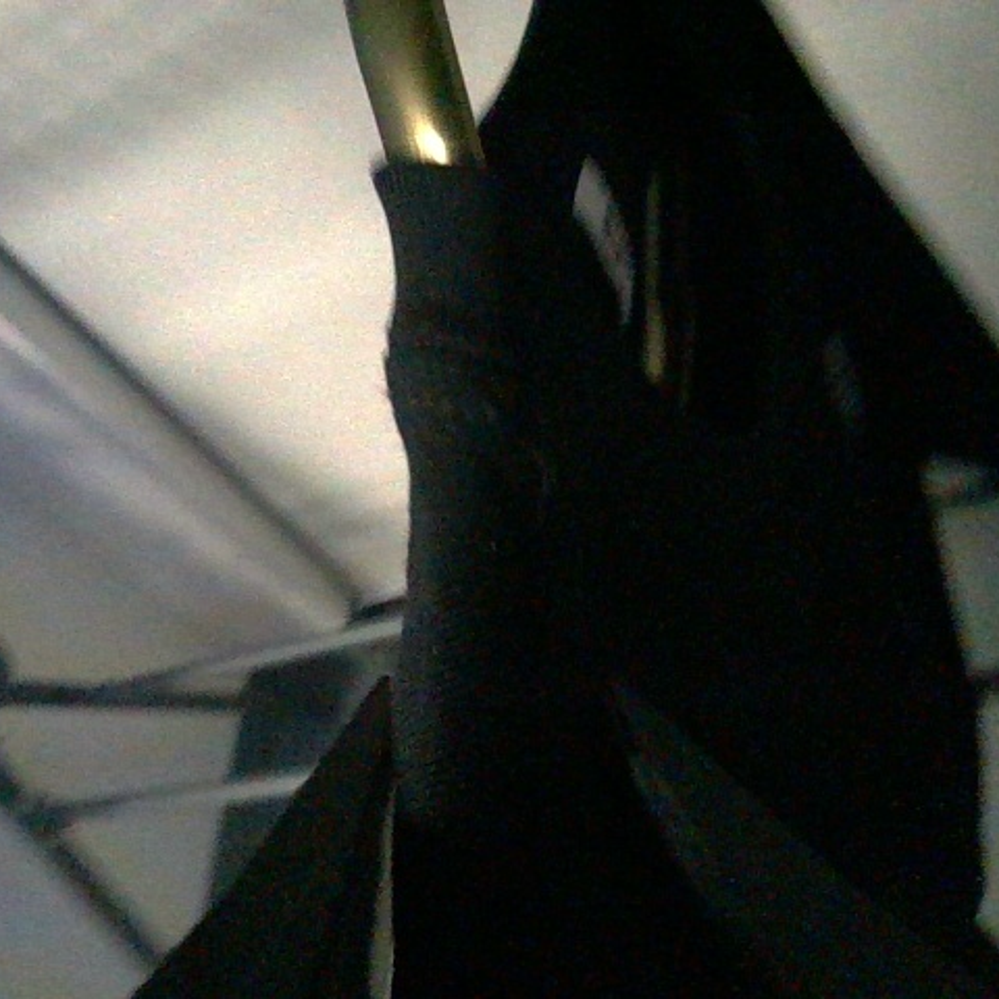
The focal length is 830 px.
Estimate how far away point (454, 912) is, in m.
0.076
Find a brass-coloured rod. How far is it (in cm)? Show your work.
Pixel: (408, 63)
Edges: (368, 93), (458, 69)
Apparent span = sqrt((458 - 368)**2 + (93 - 69)**2) = 93 px
Physical span ~ 1.1 cm
Depth = focal length * physical span / apparent span = 830 * 1.1 / 93 = 9.8 cm
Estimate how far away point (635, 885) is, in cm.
8.1
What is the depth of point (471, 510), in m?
0.083
